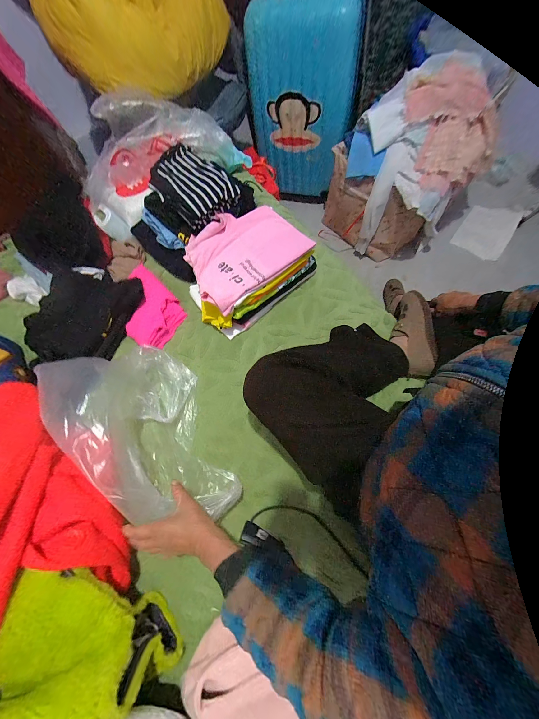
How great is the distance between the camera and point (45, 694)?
0.306 meters

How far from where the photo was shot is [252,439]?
525 millimetres

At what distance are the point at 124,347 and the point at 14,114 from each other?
2.192 ft

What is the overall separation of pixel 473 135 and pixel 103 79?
119.4cm

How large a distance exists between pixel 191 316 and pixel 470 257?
1280 millimetres

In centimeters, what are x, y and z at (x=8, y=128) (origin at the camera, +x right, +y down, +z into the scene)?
(-70.7, -62.4, 64.6)

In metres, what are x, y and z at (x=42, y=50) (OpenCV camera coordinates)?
(-0.930, -1.265, 0.976)

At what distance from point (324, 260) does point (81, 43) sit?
0.900 metres

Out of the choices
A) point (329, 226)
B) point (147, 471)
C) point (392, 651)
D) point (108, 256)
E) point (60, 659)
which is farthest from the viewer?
point (329, 226)

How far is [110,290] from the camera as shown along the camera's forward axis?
0.639 m

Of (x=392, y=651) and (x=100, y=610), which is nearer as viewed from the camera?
(x=392, y=651)

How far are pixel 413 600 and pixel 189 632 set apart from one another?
50.7cm

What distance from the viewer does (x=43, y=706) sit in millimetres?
297

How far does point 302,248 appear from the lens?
0.574 m

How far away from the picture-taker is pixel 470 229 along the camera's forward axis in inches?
42.70

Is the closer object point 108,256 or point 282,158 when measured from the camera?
point 108,256

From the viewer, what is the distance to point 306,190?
1204mm

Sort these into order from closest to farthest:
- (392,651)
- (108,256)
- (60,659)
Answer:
(392,651)
(60,659)
(108,256)

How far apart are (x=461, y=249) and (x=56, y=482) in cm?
159.4

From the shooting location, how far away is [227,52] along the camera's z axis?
88.1cm

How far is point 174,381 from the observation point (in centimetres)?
55.9

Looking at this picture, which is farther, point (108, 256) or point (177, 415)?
point (108, 256)

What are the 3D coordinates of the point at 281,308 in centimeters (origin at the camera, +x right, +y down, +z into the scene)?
(3.2, -13.4, 62.4)
